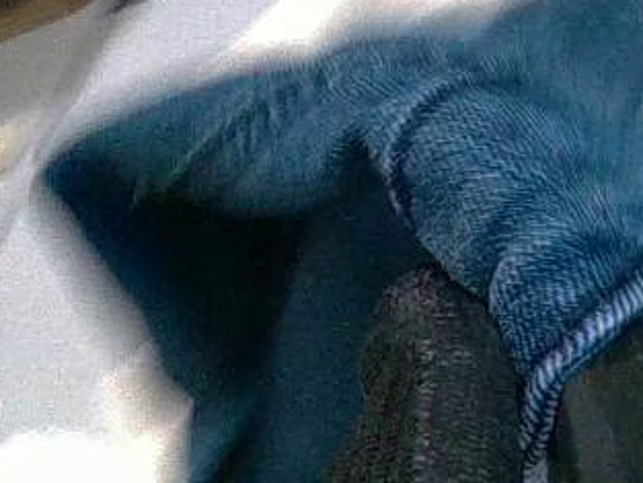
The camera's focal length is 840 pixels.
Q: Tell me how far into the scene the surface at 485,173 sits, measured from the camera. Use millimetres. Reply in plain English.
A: Looks like 83 mm.
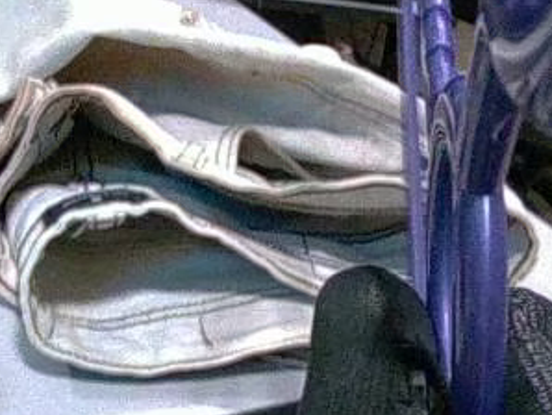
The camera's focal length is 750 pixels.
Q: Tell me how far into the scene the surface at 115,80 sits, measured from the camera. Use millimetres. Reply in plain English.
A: Looks like 395 mm.
